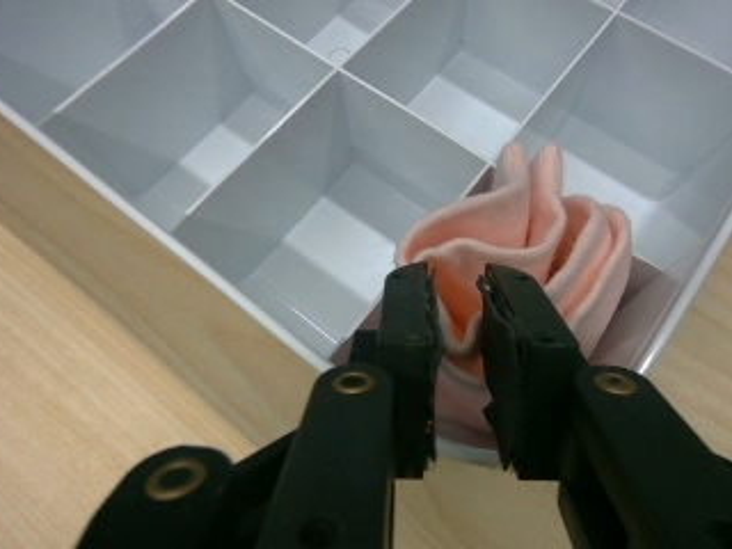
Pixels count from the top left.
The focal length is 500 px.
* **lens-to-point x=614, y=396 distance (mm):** 62
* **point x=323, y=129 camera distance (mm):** 182
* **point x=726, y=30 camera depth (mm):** 201
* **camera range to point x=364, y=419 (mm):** 62
